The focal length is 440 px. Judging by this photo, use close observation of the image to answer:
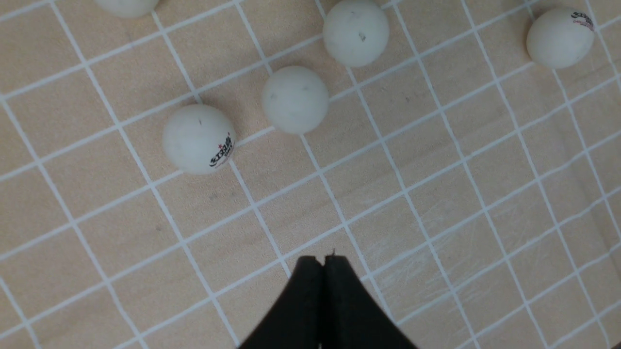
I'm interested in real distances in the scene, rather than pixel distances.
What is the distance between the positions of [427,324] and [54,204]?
24.8 centimetres

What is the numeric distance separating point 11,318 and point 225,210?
0.435ft

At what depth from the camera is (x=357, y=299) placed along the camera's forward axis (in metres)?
0.09

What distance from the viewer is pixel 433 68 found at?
300 millimetres

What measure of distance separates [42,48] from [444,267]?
0.29 m

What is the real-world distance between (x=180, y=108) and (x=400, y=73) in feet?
0.48

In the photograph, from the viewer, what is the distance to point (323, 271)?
104 millimetres

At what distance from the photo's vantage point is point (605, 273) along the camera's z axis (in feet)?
1.11

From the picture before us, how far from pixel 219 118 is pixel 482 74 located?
0.617 feet

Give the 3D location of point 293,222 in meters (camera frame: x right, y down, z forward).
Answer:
(-0.012, 0.027, 0.282)

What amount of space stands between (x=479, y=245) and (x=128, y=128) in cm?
24.5

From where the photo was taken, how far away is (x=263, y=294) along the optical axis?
27.9 cm

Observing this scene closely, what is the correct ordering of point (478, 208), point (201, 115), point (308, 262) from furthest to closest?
point (478, 208)
point (201, 115)
point (308, 262)

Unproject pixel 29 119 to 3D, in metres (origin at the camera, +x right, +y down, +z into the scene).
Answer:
(-0.159, -0.034, 0.247)

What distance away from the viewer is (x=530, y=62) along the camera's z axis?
12.47 inches

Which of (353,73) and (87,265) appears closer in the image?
(87,265)

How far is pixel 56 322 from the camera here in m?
0.25

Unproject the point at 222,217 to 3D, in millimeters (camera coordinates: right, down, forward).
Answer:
(-56, 23, 272)

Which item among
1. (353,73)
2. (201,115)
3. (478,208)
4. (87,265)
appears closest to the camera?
(201,115)

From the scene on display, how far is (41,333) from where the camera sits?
0.25 m

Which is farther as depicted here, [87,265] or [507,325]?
[507,325]

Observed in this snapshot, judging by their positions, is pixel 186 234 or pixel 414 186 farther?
pixel 414 186

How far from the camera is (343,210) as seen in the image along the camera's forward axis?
28.9 centimetres
